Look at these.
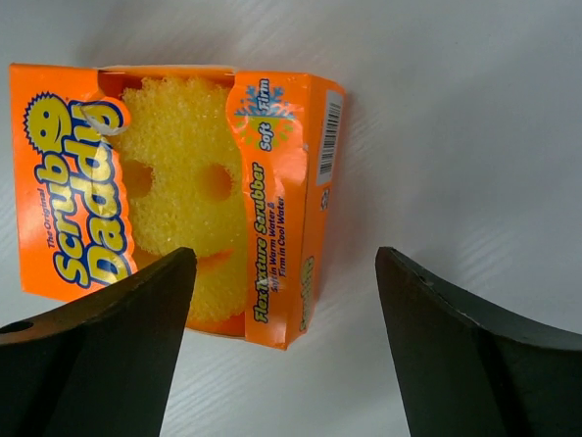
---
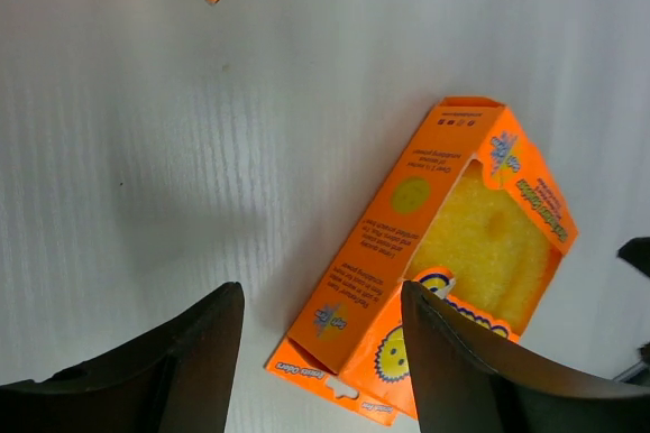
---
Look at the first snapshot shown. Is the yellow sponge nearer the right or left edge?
left

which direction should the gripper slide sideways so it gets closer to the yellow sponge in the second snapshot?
right

